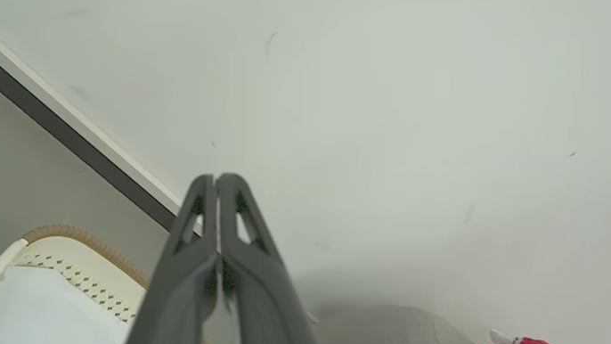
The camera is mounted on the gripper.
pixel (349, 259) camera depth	837 millimetres.
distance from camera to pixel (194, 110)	635 millimetres.
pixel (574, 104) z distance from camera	662 millimetres.
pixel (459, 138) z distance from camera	687 millimetres.
